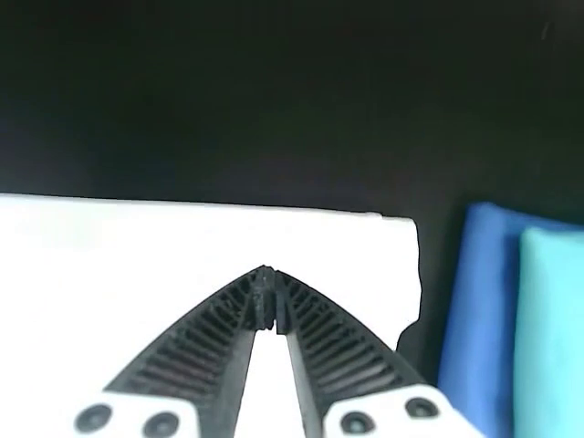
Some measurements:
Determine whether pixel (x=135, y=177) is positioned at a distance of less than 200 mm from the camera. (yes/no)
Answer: No.
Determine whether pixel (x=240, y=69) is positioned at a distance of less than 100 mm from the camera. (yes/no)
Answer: No.
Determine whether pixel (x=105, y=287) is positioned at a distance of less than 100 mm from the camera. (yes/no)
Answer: No.
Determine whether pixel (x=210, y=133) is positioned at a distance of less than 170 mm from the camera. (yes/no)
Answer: No.
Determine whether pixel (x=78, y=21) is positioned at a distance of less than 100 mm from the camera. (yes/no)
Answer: No.
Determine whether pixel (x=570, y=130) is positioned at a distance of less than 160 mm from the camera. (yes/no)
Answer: No.
